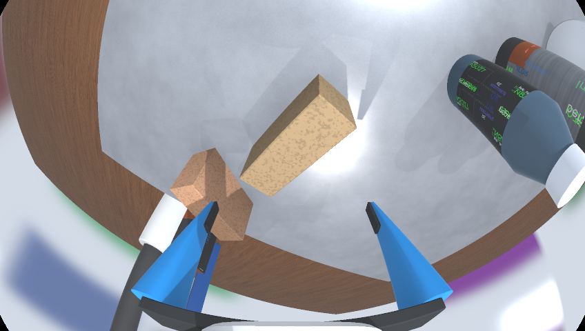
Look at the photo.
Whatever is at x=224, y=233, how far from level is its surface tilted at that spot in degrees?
0
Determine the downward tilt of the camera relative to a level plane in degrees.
49
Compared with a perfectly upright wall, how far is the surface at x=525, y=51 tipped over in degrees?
0
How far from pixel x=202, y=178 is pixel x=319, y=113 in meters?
0.111
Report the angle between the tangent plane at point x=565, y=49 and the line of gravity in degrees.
0
